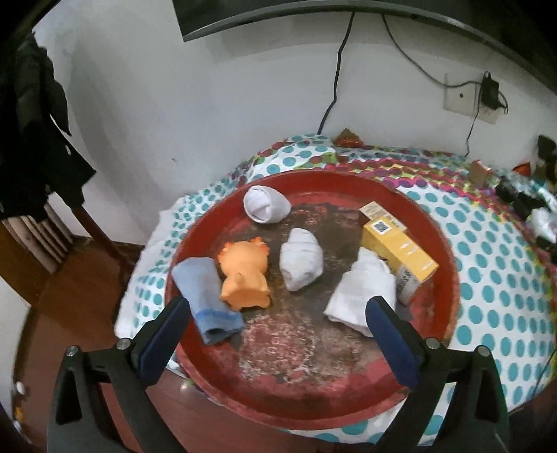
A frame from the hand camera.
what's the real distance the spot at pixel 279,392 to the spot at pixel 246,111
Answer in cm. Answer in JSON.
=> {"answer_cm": 52.7}
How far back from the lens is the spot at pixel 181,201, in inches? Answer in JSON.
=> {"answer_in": 26.4}
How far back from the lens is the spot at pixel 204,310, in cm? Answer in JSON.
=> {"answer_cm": 18.0}
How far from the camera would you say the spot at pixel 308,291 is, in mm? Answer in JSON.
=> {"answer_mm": 229}
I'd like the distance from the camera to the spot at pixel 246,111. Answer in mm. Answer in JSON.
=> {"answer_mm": 442}
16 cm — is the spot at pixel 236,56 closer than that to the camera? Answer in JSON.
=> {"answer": false}
